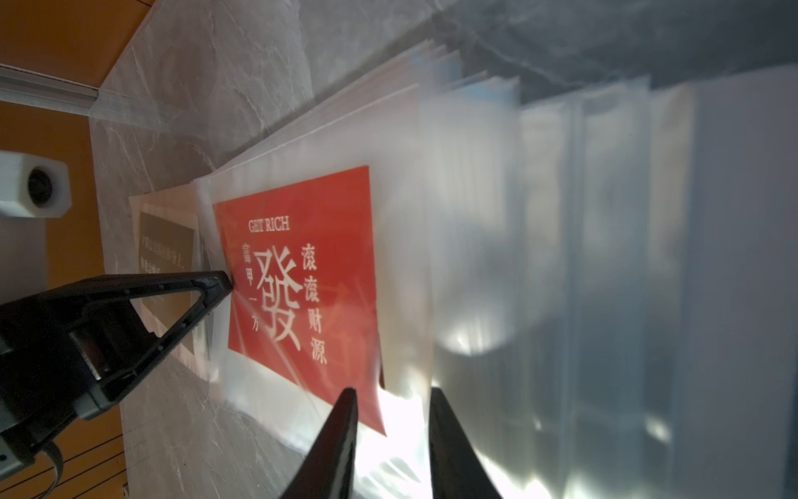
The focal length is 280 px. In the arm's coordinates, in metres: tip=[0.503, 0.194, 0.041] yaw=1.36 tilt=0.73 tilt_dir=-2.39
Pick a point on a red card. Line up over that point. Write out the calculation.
Red card: at (297, 240)
Going straight down, the gripper lands at: (413, 384)
Gap right in the image ~ -0.060 m
Gap up in the image ~ 0.048 m
Image right, in the arm's axes = (cos(yaw), sin(yaw)) = (cos(1.36), sin(1.36)) = (0.209, 0.978)
Image up, in the arm's axes = (-sin(yaw), cos(yaw)) = (-0.978, 0.209)
Move = gap right * image right + gap up * image up = -0.060 * (0.209, 0.978) + 0.048 * (-0.978, 0.209) = (-0.059, -0.049) m
New position = tip + move = (0.503, 0.194) + (-0.059, -0.049) = (0.444, 0.145) m
Length of the move = sqrt((-0.059)**2 + (-0.049)**2) = 0.077 m
Lined up already (within 0.02 m)? 0.077 >= 0.02, so no
